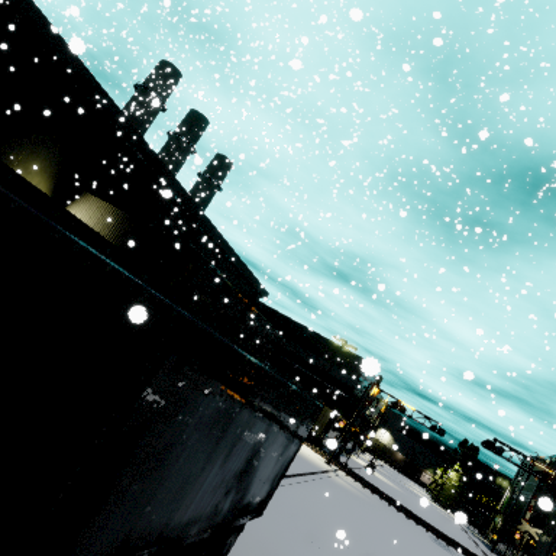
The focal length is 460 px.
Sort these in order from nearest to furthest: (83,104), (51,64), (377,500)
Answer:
(51,64), (83,104), (377,500)

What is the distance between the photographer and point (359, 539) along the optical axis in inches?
817

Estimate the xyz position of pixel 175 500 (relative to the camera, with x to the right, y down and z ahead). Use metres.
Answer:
(-1.28, 2.72, 5.57)

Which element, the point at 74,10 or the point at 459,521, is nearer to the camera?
the point at 459,521

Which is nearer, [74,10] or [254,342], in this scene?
[74,10]

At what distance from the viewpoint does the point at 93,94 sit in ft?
66.8

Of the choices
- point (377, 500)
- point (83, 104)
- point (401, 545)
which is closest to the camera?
point (83, 104)

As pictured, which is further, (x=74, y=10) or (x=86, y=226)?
(x=74, y=10)

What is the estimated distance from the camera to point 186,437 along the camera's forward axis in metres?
5.02

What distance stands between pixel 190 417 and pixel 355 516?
24.3 m

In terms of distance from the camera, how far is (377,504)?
36695 millimetres

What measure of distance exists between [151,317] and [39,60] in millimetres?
19998

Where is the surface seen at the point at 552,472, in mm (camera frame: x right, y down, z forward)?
(20575, 14813, 37257)

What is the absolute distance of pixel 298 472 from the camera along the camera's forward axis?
25.8 m

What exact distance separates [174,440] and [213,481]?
2.02m

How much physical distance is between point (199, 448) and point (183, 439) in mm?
571

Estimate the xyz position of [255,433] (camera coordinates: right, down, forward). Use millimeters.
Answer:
(-389, 2405, 7154)

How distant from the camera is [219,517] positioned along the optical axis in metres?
7.51

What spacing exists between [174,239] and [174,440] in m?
15.6

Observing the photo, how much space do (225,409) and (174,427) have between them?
104cm

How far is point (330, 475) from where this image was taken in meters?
35.4

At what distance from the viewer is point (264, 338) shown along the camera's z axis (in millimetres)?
30886

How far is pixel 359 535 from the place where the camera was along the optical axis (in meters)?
21.6
